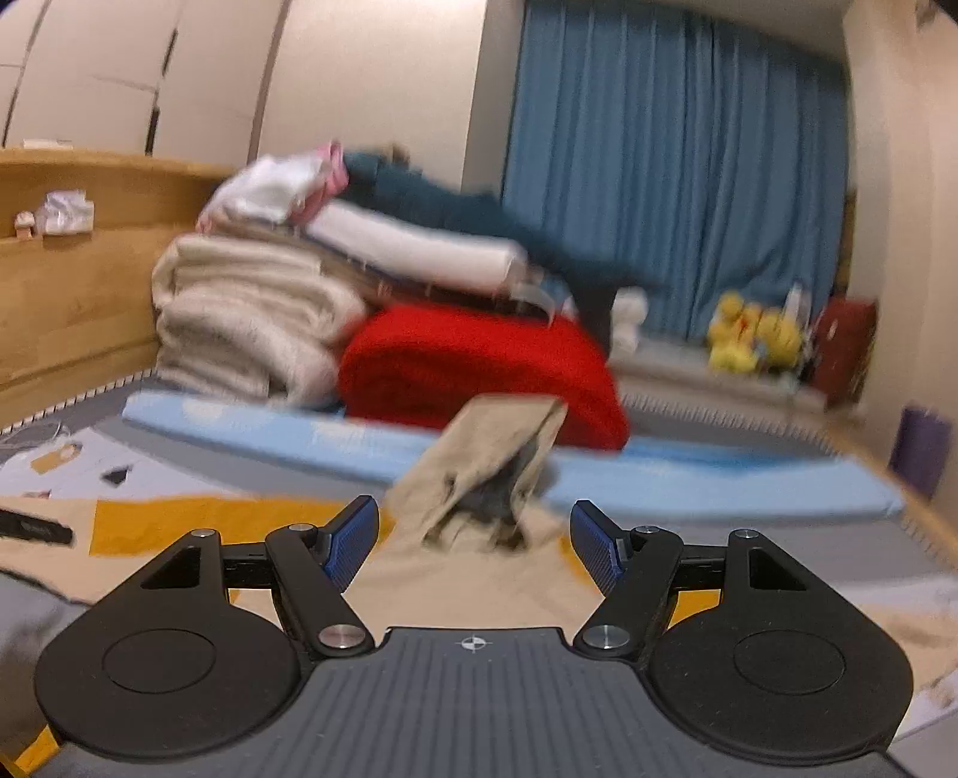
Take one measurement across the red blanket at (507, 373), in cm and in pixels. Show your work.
Physical size ≈ 53.6 cm
Opposite edges: (344, 353), (615, 387)
Size in pixels = √((615 - 344)² + (387 - 353)²) = 273 px
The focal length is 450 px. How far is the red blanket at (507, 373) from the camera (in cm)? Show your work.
Distance = focal length × physical size / size in pixels = 450 × 53.6 / 273 = 88.4 cm
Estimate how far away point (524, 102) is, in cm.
168.5
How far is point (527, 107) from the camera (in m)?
1.690
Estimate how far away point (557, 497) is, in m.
0.728
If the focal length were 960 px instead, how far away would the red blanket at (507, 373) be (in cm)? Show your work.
Distance = focal length × physical size / size in pixels = 960 × 53.6 / 273 = 188.5 cm
